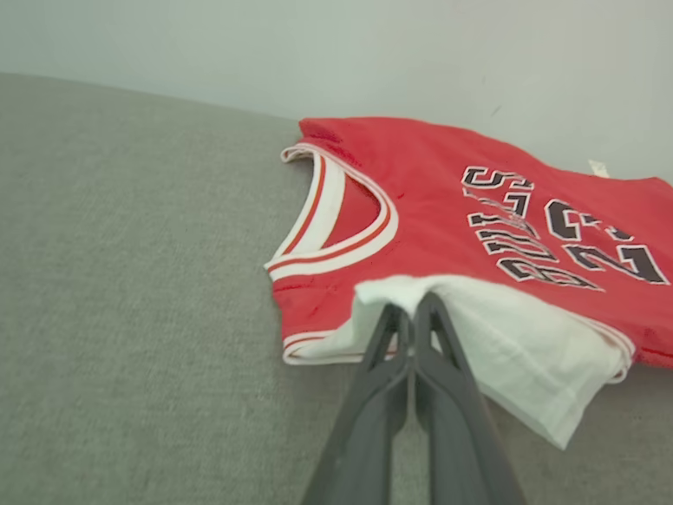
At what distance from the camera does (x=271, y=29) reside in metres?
0.507

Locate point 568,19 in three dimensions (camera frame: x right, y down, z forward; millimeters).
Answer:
(284, -290, 490)

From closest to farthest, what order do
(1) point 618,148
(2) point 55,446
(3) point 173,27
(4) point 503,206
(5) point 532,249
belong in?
1. (2) point 55,446
2. (5) point 532,249
3. (4) point 503,206
4. (3) point 173,27
5. (1) point 618,148

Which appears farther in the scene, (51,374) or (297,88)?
(297,88)

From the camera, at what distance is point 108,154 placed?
313 mm

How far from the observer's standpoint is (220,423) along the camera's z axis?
188 millimetres

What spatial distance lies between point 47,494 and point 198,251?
12.9 centimetres

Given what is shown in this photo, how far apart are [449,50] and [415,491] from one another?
50.3cm

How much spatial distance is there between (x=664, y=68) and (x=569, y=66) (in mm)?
143

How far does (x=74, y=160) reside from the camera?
30.0 cm

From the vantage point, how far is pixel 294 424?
0.627 feet

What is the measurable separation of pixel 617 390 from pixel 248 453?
20.8cm

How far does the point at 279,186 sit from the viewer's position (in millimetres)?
314

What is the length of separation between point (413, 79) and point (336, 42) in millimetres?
104

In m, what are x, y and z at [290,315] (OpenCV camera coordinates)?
(-0.023, 0.032, 0.223)

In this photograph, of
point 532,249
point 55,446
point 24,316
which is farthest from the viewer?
point 532,249

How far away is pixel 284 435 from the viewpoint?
0.188 metres

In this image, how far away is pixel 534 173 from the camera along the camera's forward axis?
0.387 meters

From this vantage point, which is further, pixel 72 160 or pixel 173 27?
pixel 173 27

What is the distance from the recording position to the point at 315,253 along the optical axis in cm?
25.6

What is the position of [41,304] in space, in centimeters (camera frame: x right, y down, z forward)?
(-13.6, 2.4, 21.6)

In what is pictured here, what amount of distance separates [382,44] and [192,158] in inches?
12.12

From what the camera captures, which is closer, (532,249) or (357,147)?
(532,249)
